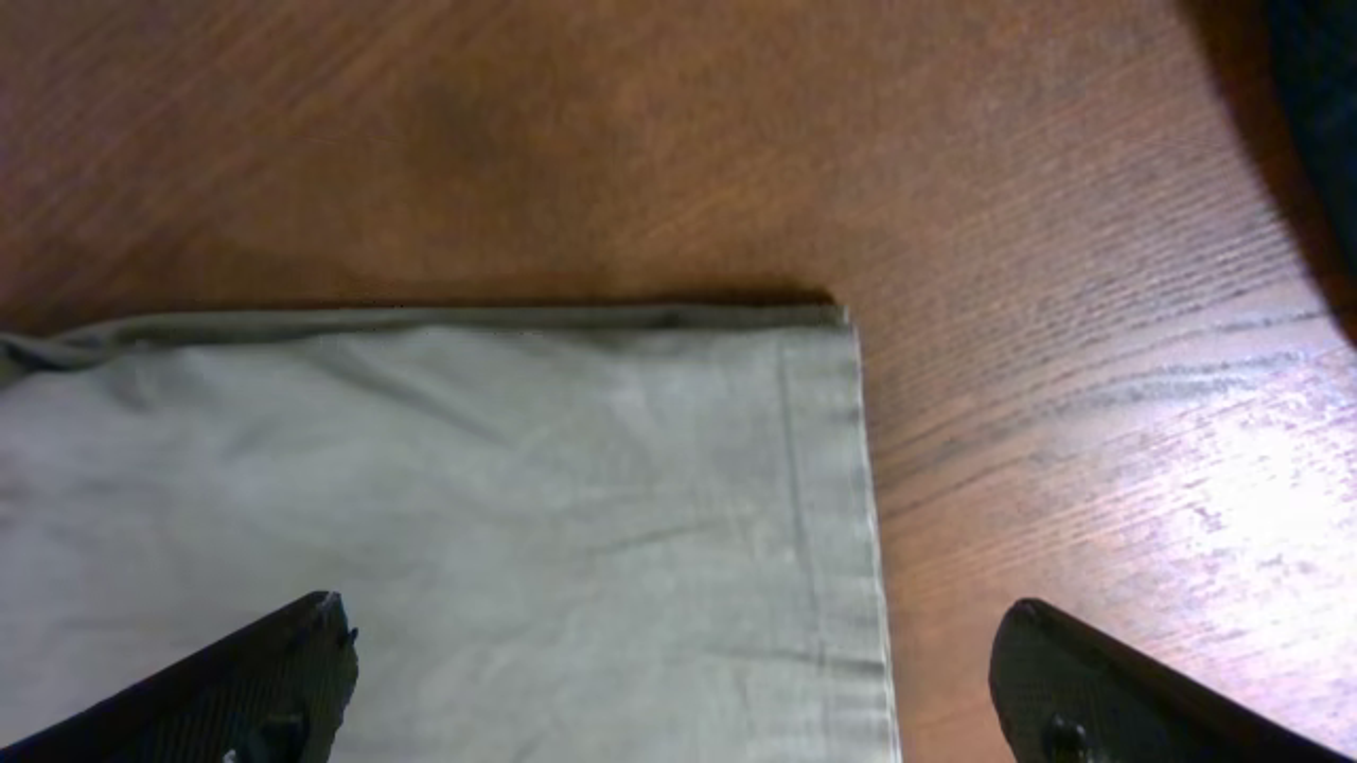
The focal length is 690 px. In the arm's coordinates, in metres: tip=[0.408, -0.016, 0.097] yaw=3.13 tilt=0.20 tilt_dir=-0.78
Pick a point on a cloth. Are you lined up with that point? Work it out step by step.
Cloth: at (562, 484)
Spot straight below the gripper: (728, 394)
Error right in the picture ≈ -0.051 m
Error up in the picture ≈ -0.033 m
Picture right, in the arm's axes = (cos(yaw), sin(yaw)) = (cos(3.13), sin(3.13)) = (-1.000, 0.012)
Picture up, in the arm's axes = (-sin(yaw), cos(yaw)) = (-0.012, -1.000)
Move = error right · picture right + error up · picture up = -0.051 · (-1.000, 0.012) + (-0.033) · (-0.012, -1.000) = (0.051, 0.032) m
Goal = tip + move = (0.408, -0.016) + (0.051, 0.032) = (0.459, 0.016) m
Length of the move = √(0.051² + 0.032²) = 0.060 m
Lined up (within 0.02 m)? 0.060 ≥ 0.02, so no
